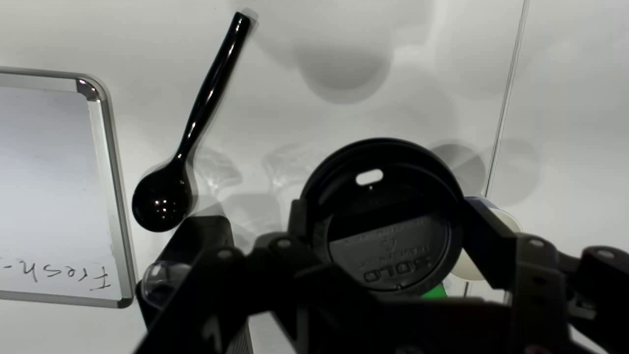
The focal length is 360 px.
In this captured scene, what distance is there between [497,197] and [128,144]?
1.308 feet

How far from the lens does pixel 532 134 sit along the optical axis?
365 mm

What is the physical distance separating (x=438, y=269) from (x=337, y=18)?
248 millimetres

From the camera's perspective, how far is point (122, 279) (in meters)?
0.441

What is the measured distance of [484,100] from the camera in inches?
13.87

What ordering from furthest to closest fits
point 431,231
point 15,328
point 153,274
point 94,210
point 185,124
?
point 15,328 > point 94,210 > point 185,124 > point 153,274 > point 431,231

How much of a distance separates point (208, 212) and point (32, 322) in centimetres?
30.4

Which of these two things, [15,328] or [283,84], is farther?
[15,328]

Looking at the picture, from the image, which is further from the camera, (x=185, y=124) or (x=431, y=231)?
(x=185, y=124)

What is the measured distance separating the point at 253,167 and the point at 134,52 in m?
0.157

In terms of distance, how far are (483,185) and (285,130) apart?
0.719ft

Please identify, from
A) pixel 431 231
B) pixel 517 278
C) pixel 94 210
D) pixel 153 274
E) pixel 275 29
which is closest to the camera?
pixel 517 278

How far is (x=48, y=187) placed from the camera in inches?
15.46

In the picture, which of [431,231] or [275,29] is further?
[275,29]

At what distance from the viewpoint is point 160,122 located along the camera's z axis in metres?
0.369

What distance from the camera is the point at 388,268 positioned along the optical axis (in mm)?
168

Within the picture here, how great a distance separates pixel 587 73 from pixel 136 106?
43.9 cm

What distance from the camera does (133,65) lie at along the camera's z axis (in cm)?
34.7

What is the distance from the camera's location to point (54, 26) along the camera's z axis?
13.21 inches

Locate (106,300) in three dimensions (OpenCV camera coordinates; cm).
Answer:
(-26.7, 15.4, 45.7)

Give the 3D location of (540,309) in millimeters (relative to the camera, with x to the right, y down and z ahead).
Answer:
(52, 30, 84)

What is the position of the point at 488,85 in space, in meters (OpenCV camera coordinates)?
(0.165, -0.090, 0.347)

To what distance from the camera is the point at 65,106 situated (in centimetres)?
35.7
